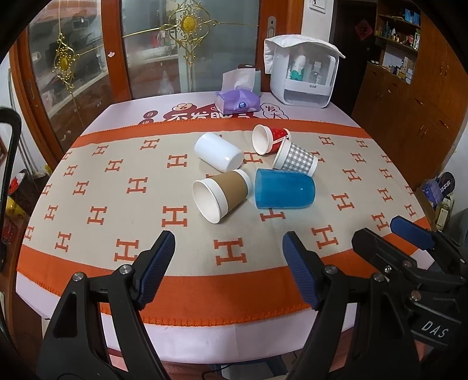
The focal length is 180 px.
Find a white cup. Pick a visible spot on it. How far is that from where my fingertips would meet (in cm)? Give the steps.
Where the fingertips would meet: pixel (229, 231), depth ≈ 13.1 cm
White cup: pixel (212, 148), depth ≈ 36.8 cm
Ahead = object depth - fingertip depth = 36.8 - 13.1 = 23.7 cm
Right of the fingertips ≈ -3.6 cm
Down from the fingertips ≈ -10.9 cm
Distance = √(ahead² + right² + down²) = √(23.7² + (-3.6)² + (-10.9)²) = 26.3 cm
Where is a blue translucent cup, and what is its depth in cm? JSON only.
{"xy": [278, 189], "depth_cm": 29.5}
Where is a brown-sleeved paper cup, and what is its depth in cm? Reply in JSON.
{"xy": [216, 194], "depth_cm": 26.7}
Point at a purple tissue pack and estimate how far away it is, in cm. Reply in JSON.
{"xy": [239, 100], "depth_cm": 56.0}
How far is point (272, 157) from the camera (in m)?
0.433
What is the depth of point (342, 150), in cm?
48.0
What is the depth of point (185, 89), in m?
0.777
